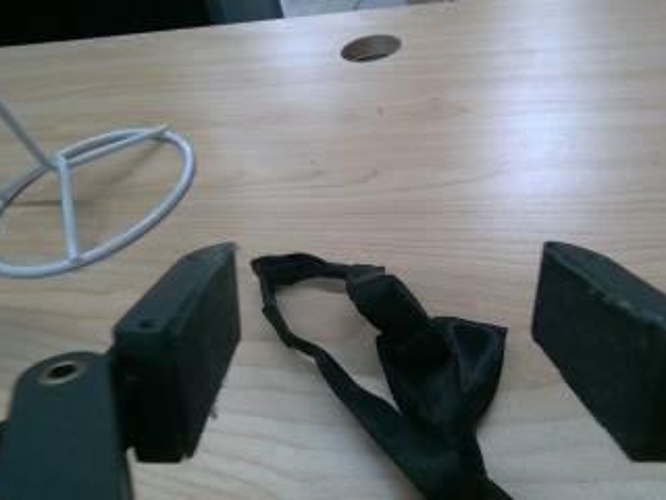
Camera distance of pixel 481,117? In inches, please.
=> 10.5
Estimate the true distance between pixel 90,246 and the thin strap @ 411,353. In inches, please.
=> 7.7
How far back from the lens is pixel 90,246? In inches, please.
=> 10.1
